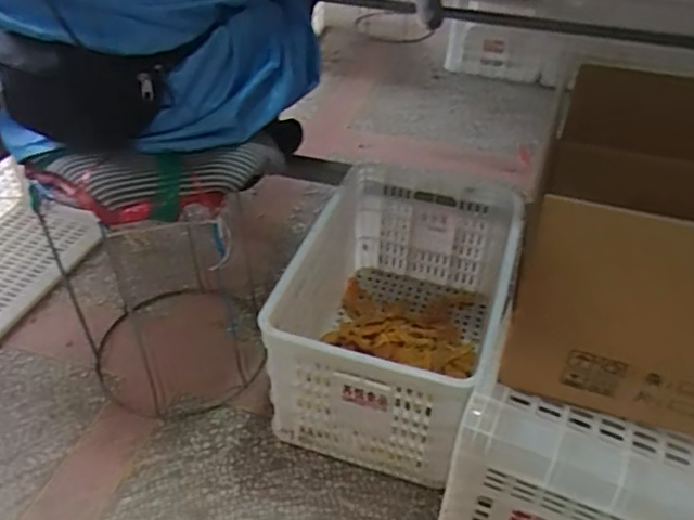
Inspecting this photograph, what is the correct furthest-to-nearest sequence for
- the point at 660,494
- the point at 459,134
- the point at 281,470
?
the point at 459,134
the point at 281,470
the point at 660,494

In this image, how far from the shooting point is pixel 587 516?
0.788 metres

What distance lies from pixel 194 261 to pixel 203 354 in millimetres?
271

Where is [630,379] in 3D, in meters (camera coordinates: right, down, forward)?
(0.332, 0.140, 0.735)

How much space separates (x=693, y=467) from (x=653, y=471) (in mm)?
51

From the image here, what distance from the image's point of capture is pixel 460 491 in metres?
0.855

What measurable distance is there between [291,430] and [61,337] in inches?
21.86

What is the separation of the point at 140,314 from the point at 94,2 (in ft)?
2.595

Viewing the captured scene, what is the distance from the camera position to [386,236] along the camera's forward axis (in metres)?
1.481

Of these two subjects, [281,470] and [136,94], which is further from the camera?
[281,470]

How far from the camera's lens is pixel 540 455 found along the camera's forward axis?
760 millimetres

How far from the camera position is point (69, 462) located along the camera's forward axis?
1.125 m

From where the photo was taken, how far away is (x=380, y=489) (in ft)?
3.616

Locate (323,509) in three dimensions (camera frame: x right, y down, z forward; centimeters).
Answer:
(-4.0, 42.6, 107.1)

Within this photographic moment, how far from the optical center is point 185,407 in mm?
1224

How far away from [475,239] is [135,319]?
30.53 inches

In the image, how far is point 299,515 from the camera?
1.064 metres

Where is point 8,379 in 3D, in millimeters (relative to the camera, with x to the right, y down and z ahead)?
(-681, 241, 1262)

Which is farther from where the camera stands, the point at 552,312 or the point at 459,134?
the point at 459,134

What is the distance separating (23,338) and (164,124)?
0.721 metres

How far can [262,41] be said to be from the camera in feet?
3.043

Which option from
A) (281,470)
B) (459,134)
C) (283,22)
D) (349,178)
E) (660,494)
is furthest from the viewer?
(459,134)

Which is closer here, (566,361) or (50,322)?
(566,361)
